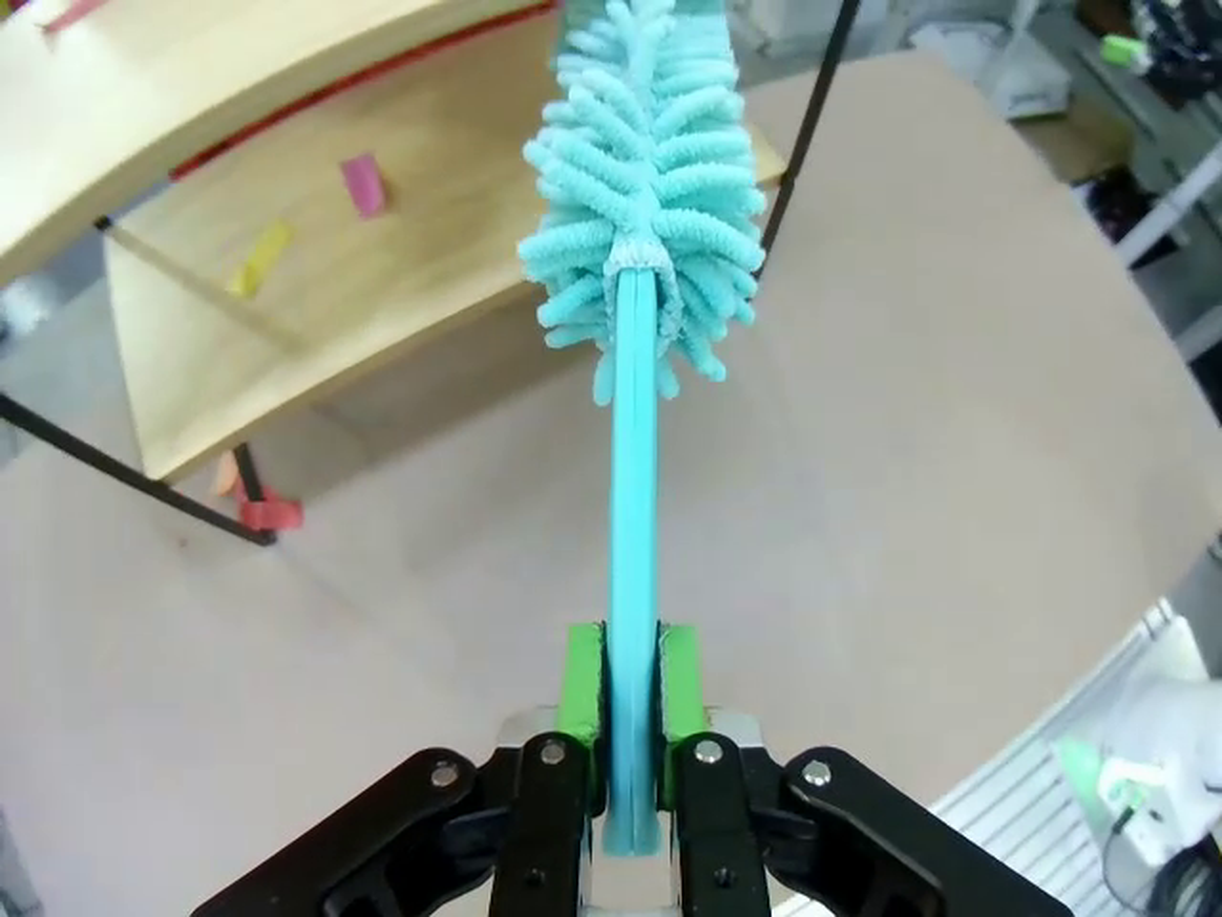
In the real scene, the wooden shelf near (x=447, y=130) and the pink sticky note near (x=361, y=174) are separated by 57 mm, point to point.
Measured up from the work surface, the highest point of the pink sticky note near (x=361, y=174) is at 164 mm.
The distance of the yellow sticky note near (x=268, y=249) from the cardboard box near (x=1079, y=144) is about 2292 mm.
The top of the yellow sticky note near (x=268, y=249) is 162 mm above the work surface.
